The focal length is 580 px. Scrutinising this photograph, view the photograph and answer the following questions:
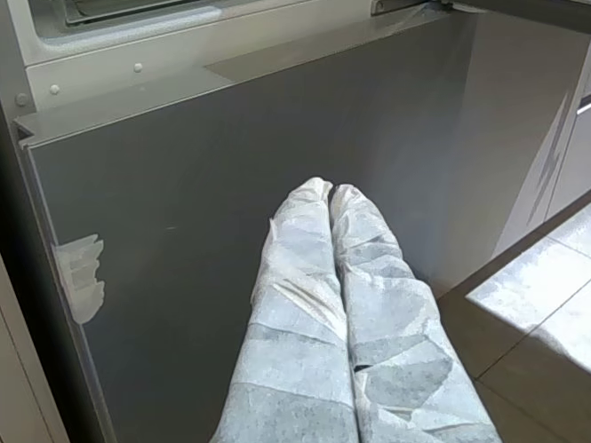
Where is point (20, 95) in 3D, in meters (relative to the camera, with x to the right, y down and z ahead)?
(-0.234, -0.107, 0.491)

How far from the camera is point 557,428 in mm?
1180

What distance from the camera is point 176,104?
0.523 m

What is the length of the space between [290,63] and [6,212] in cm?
31.3

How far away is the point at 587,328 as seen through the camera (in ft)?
4.608

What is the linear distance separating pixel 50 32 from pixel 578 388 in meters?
1.226

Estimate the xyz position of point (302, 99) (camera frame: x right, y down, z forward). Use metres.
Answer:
(0.005, -0.130, 0.631)

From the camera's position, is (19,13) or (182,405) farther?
(182,405)

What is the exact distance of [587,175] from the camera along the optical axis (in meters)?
1.666

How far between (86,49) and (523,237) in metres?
1.351

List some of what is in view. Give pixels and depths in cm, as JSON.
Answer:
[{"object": "lowest grey panel", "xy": [242, 176], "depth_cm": 61.8}]

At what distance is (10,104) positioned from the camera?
0.486 metres

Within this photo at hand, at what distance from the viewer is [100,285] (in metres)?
0.553

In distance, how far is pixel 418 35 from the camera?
72.0 centimetres

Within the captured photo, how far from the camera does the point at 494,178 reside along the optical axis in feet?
4.145

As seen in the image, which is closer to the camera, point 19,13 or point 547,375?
point 19,13

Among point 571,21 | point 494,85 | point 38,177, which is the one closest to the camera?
point 38,177

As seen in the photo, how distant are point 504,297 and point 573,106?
484 mm
